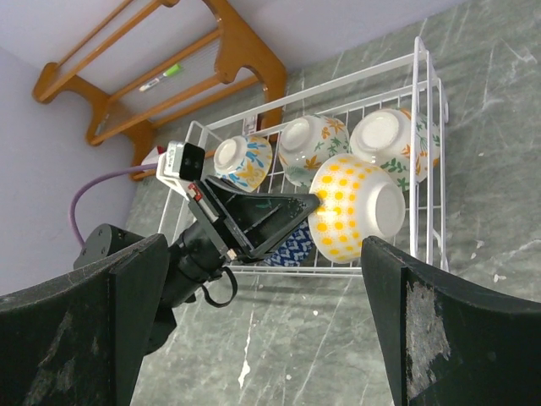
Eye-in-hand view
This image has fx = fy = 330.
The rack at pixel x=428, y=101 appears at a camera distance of 36.7 centimeters.
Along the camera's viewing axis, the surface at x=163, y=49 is 71.6 centimeters out.
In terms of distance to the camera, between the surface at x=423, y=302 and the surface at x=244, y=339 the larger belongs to the surface at x=244, y=339.
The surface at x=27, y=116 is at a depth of 76.8 centimeters.
